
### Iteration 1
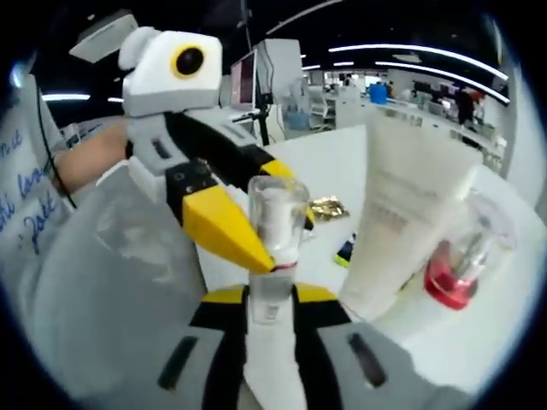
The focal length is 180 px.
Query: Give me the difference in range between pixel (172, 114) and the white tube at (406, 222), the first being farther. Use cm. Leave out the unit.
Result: 4.1
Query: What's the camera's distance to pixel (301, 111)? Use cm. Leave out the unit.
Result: 335.2
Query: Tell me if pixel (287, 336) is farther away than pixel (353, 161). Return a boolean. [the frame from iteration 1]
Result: false
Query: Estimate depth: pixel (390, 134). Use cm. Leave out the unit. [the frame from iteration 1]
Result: 6.6

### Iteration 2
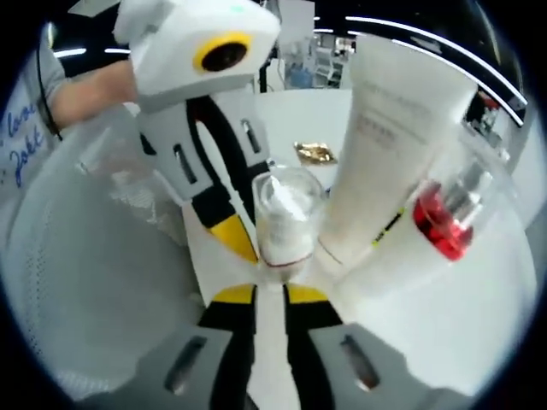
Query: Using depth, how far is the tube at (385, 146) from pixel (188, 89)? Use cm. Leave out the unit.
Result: 10.3

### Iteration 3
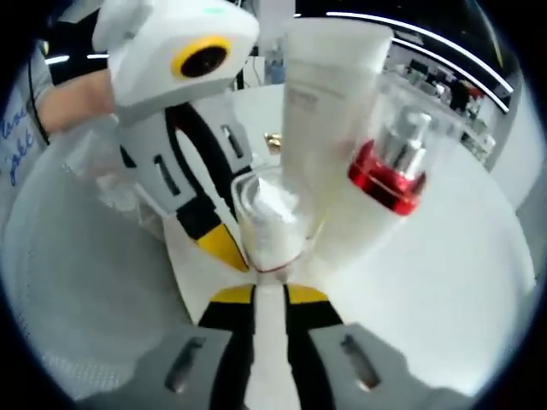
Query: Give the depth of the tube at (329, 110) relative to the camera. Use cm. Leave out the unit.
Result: 7.2
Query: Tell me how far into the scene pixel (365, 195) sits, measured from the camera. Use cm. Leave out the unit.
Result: 7.1
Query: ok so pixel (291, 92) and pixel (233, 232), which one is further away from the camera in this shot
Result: pixel (233, 232)
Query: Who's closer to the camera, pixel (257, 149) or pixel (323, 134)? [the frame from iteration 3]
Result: pixel (323, 134)
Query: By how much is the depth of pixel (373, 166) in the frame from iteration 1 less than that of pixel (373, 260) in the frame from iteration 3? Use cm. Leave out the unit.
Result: 8.8
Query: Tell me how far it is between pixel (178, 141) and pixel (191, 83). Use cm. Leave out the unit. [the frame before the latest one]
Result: 3.6
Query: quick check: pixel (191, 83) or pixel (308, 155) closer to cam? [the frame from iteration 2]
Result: pixel (191, 83)
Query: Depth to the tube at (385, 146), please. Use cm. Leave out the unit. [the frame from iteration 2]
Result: 6.8
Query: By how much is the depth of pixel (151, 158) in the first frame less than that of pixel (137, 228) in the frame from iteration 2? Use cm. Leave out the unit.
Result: 11.8
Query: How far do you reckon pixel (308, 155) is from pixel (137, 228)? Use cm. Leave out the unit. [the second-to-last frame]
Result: 29.1
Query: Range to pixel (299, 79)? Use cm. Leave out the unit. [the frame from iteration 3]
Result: 7.5
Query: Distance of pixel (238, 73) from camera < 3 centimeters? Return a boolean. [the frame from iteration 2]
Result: false
